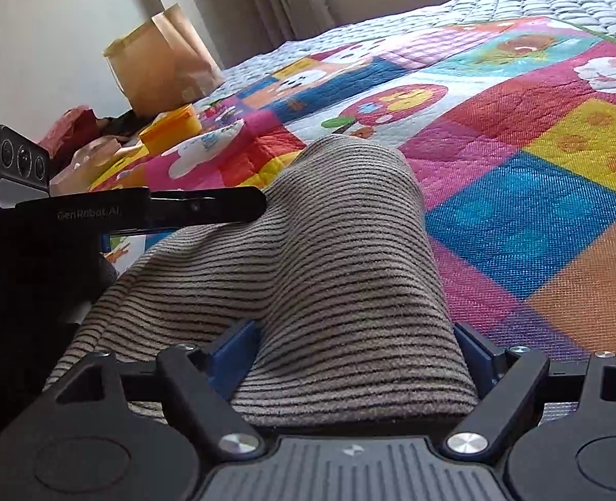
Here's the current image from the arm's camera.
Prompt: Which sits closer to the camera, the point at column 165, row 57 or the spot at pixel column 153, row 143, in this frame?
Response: The spot at pixel column 153, row 143.

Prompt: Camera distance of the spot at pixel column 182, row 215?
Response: 17.8cm.

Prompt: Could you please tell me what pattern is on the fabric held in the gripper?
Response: It has thin, dark stripes on a lighter greyish-beige background.

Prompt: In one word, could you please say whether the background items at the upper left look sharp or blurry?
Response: Blurry

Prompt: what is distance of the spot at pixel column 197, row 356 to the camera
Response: 9.6cm.

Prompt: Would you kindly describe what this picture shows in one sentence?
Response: A black gripper is holding a piece of fabric over a bed or similar surface with a colourful patchwork cover, with a few other items in the background.

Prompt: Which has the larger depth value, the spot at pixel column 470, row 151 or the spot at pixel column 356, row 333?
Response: The spot at pixel column 470, row 151.

